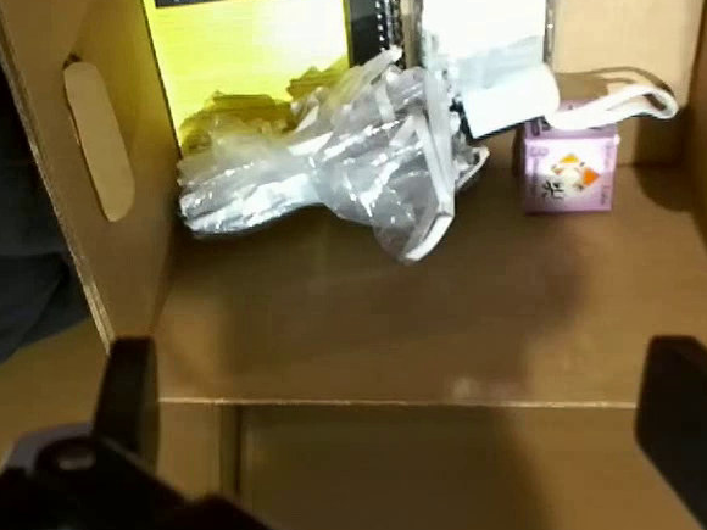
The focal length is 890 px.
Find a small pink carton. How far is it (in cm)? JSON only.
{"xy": [571, 155], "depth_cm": 63.7}
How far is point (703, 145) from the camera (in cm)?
63.3
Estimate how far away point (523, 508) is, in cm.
51.2
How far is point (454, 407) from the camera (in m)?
0.565
